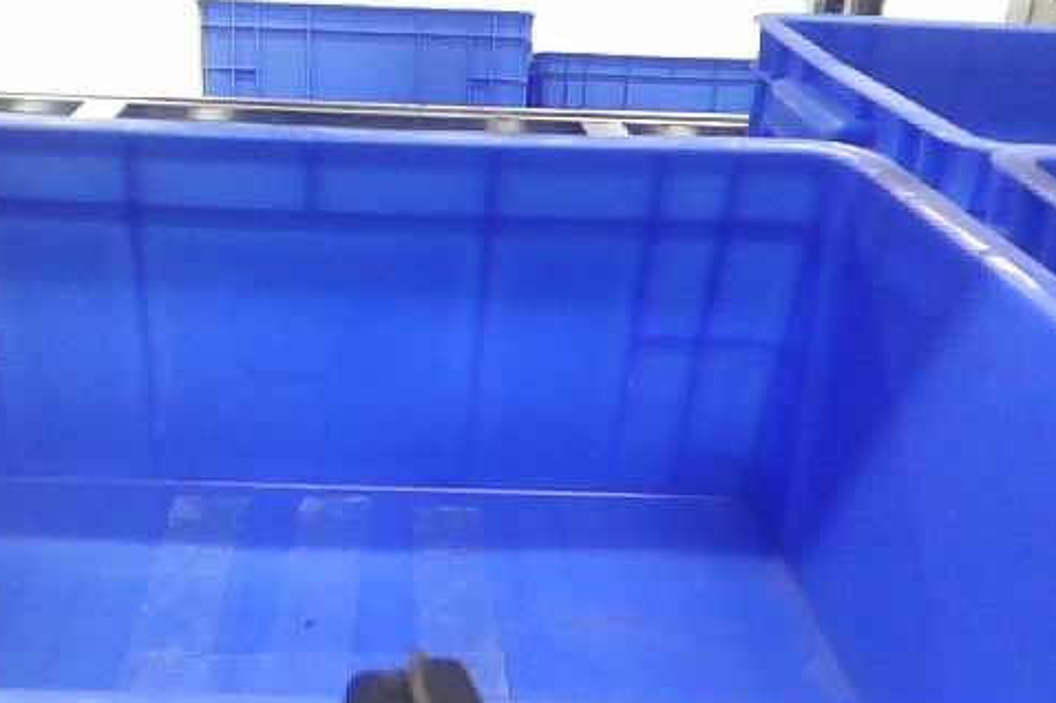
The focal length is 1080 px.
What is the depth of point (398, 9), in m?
1.12
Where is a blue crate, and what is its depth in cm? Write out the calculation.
Location: (266, 49)
Endpoints: (204, 47), (529, 60)
Apparent span = sqrt((529 - 204)**2 + (60 - 47)**2) = 325 px
Real span ~ 33.9 cm
Depth = focal length * real span / apparent span = 1080 * 33.9 / 325 = 112.7 cm
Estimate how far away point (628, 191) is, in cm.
40.0
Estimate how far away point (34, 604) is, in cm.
39.4
